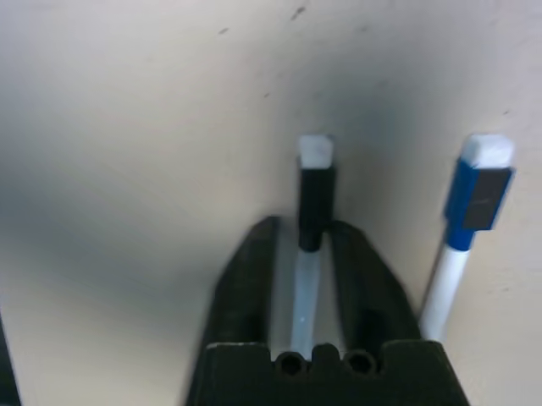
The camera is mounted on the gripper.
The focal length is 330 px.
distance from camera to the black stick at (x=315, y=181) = 0.115 meters.
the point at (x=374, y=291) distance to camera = 0.085 meters.
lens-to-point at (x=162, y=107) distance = 0.111 meters.
